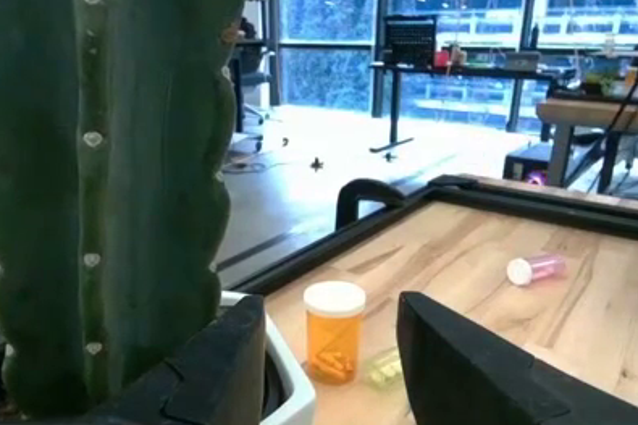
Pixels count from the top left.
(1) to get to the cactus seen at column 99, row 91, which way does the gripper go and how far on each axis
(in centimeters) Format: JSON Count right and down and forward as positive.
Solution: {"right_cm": -5.1, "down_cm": -4.4, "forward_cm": 2.4}
